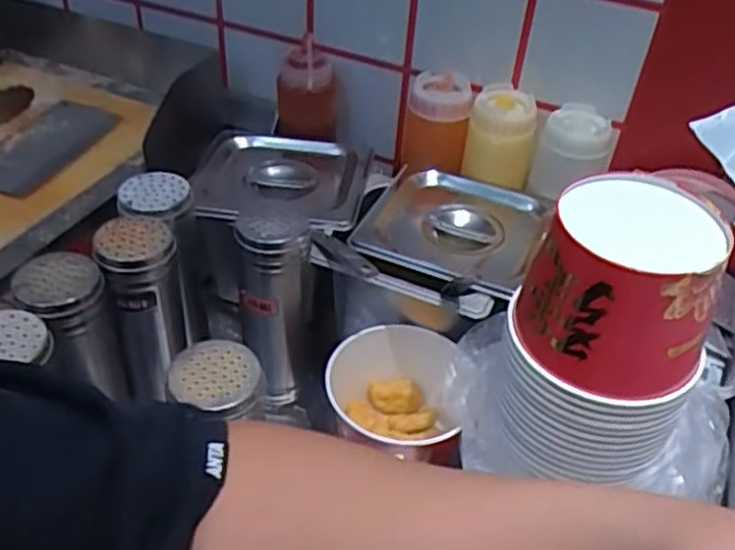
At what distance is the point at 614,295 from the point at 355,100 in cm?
50.7

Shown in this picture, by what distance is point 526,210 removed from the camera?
28.06 inches

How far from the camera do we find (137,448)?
0.929ft

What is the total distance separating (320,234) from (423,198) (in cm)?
13.3

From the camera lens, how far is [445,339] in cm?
64.1

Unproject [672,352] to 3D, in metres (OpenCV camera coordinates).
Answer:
(0.181, 0.046, 0.426)

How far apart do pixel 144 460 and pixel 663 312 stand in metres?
0.288

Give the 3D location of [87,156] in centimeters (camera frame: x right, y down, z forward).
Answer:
(-29.2, -12.4, 75.1)

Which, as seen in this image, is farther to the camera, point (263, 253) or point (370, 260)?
point (370, 260)

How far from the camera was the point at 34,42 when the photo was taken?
932 mm

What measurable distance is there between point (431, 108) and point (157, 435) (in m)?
0.525

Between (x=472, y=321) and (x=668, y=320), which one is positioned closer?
(x=668, y=320)

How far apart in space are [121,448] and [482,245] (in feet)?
1.515

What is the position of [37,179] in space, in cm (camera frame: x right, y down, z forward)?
(-34.1, -9.9, 74.5)

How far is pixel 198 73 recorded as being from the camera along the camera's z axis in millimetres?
822

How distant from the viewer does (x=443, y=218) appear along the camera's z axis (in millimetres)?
697

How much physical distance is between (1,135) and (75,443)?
624mm

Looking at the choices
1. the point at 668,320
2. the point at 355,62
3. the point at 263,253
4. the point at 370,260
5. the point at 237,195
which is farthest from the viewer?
the point at 355,62

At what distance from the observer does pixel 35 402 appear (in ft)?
0.902

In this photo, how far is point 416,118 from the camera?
759 mm

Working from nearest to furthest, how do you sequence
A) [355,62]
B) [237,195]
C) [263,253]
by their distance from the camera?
[263,253] < [237,195] < [355,62]

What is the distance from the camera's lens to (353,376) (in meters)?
0.685

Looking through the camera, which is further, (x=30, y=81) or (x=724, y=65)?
(x=30, y=81)
